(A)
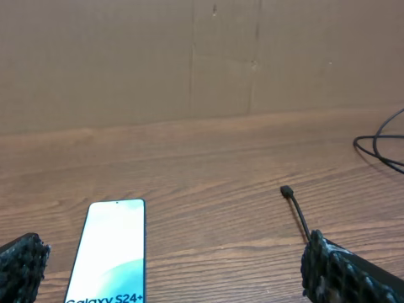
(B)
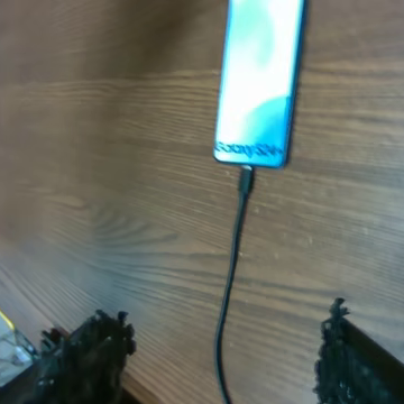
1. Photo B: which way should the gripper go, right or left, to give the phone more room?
Left.
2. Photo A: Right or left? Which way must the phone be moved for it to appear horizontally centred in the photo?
Right.
